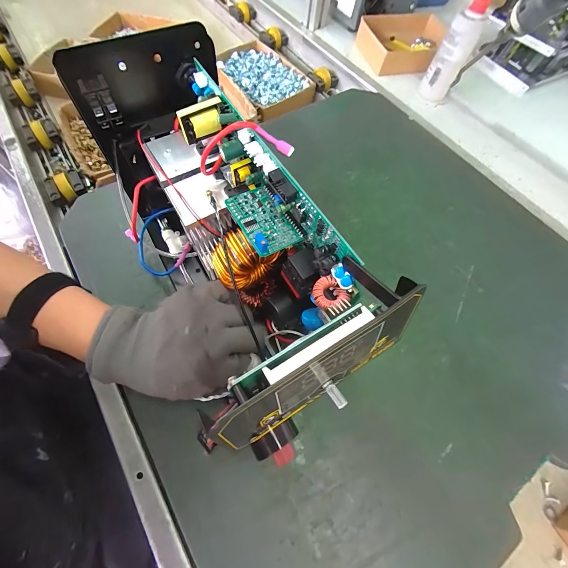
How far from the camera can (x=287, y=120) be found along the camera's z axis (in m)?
0.475

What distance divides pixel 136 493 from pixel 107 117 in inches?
13.26

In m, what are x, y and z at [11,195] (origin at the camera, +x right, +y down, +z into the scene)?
(-0.579, -0.189, 0.570)

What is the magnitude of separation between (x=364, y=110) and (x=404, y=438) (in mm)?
509

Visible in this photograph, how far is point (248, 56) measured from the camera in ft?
2.073

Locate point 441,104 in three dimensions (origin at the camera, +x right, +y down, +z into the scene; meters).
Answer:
(0.298, -0.346, 0.544)

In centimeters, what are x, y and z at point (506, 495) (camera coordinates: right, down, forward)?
(21.2, 20.1, 30.0)

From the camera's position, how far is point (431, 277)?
38.6cm

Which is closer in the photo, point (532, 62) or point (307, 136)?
point (307, 136)

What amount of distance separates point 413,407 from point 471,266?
20.8cm

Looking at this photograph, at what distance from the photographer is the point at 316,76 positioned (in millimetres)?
592

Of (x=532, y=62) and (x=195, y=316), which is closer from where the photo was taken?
(x=195, y=316)

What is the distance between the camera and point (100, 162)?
0.507 meters

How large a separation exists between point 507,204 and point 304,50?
0.541 metres

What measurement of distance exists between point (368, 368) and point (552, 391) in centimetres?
20.5

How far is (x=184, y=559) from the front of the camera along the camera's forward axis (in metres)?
0.259

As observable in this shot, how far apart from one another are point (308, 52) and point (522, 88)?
0.456 m

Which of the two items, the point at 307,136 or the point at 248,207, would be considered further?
the point at 307,136

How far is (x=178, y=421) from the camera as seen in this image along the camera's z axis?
29.9 cm

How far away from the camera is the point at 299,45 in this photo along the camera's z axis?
636mm

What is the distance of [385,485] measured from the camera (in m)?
0.294

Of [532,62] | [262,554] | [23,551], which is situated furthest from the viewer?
[532,62]

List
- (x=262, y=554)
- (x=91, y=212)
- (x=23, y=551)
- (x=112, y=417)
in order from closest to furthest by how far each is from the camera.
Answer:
1. (x=23, y=551)
2. (x=262, y=554)
3. (x=112, y=417)
4. (x=91, y=212)
